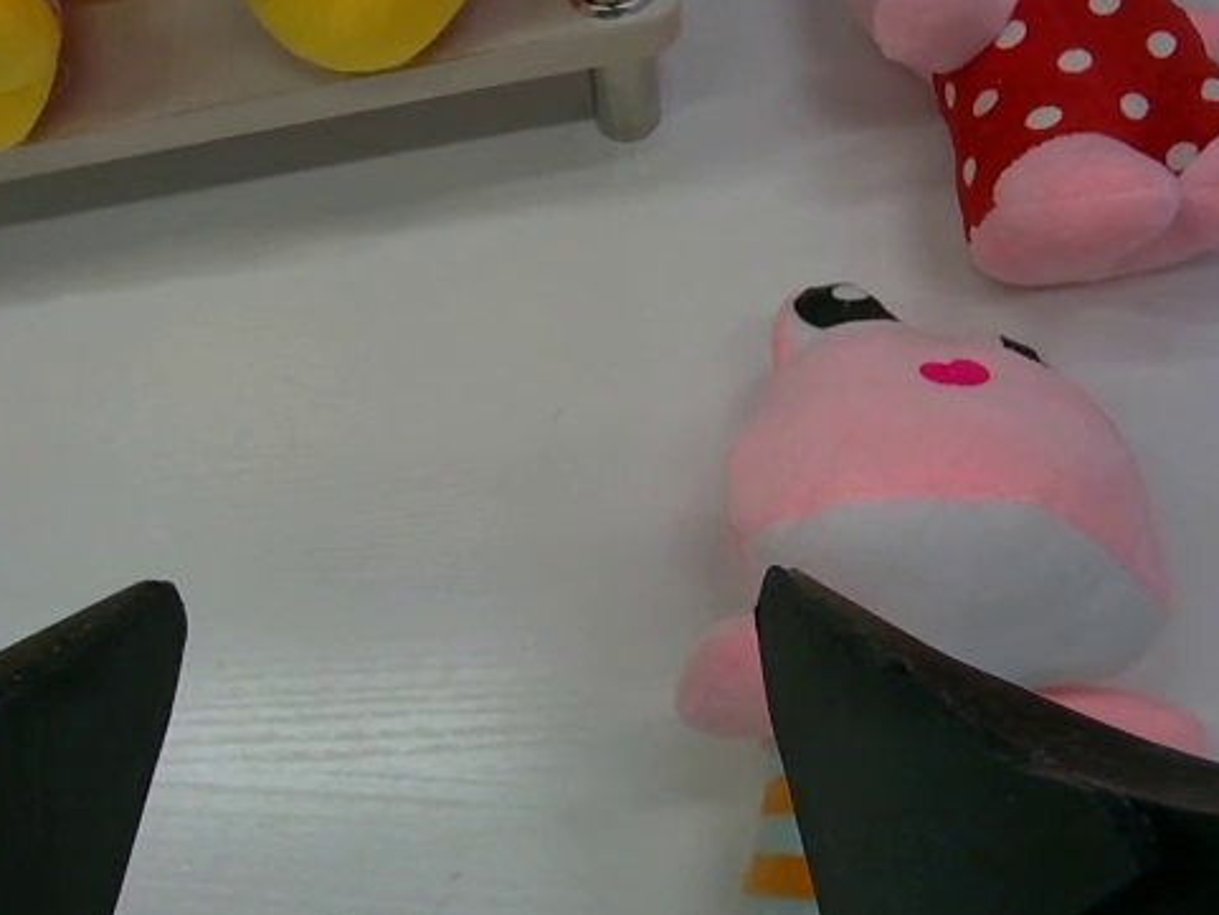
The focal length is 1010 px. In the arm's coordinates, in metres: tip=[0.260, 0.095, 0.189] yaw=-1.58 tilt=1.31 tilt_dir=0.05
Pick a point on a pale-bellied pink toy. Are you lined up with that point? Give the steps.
Pale-bellied pink toy: pixel (954, 490)
Spot straight below the gripper: (608, 767)
Offset right in the image: about 0.089 m
Offset up in the image: about 0.042 m
Image right, in the arm's axes = (cos(yaw), sin(yaw)) = (cos(-1.58), sin(-1.58)) = (-0.009, -1.000)
Image up, in the arm's axes = (-sin(yaw), cos(yaw)) = (1.000, -0.009)
Move = offset right * image right + offset up * image up = 0.089 * (-0.009, -1.000) + 0.042 * (1.000, -0.009) = (0.041, -0.089) m
Goal = tip + move = (0.260, 0.095) + (0.041, -0.089) = (0.301, 0.006) m
Length of the move = sqrt(0.041^2 + (-0.089)^2) = 0.098 m
Lined up (within 0.02 m)? 0.098 >= 0.02, so no
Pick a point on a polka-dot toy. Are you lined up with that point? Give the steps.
Polka-dot toy: pixel (1068, 84)
Spot straight below the gripper: (608, 767)
Offset right in the image: about 0.145 m
Offset up in the image: about 0.166 m
Image right, in the arm's axes = (cos(yaw), sin(yaw)) = (cos(-1.58), sin(-1.58)) = (-0.009, -1.000)
Image up, in the arm's axes = (-sin(yaw), cos(yaw)) = (1.000, -0.009)
Move = offset right * image right + offset up * image up = 0.145 * (-0.009, -1.000) + 0.166 * (1.000, -0.009) = (0.165, -0.146) m
Goal = tip + move = (0.260, 0.095) + (0.165, -0.146) = (0.425, -0.051) m
Length of the move = sqrt(0.165^2 + (-0.146)^2) = 0.220 m
Lined up (within 0.02 m)? 0.220 >= 0.02, so no
